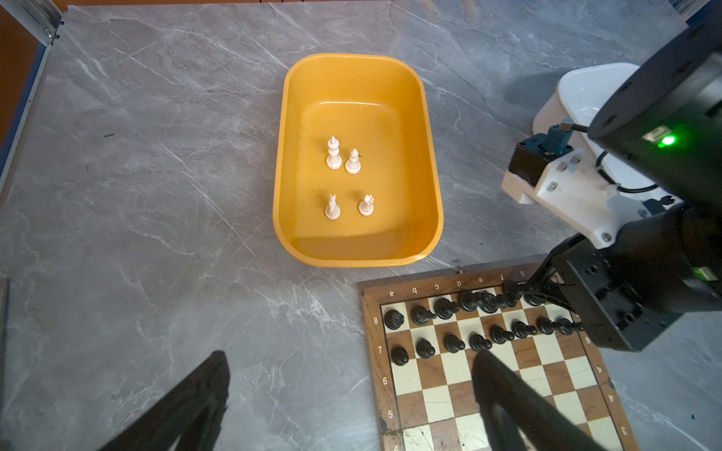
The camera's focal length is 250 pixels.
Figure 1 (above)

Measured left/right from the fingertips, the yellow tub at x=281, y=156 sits 6.8 cm to the left.
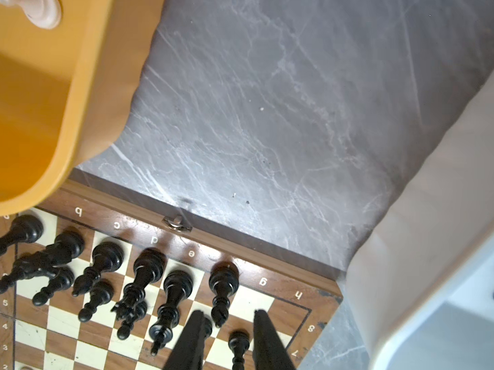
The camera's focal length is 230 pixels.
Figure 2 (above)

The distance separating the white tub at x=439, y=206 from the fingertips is 10.8 cm.
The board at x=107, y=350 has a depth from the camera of 18.7 cm.
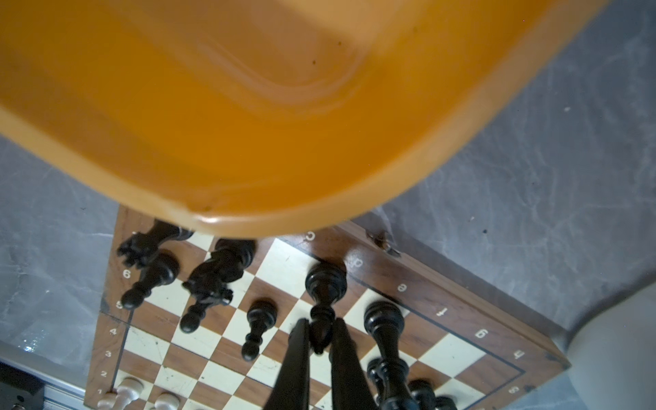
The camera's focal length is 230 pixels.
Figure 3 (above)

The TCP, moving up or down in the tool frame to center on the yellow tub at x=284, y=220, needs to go 6.5 cm up.
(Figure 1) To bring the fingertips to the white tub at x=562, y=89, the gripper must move 28.9 cm to the right, 8.2 cm up and 31.5 cm forward.
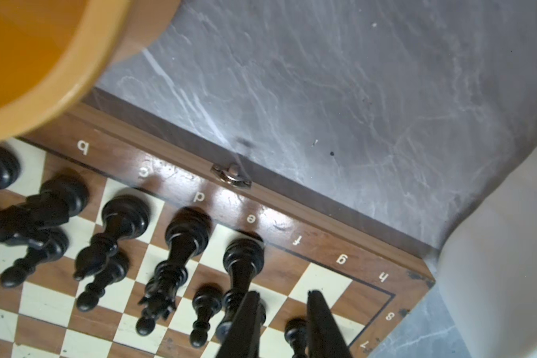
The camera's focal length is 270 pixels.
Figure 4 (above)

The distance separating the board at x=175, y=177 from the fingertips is 6.5 cm.
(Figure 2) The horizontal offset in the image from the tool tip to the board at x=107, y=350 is 9.7 cm to the left.
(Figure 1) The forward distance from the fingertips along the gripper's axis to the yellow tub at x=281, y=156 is 19.6 cm.
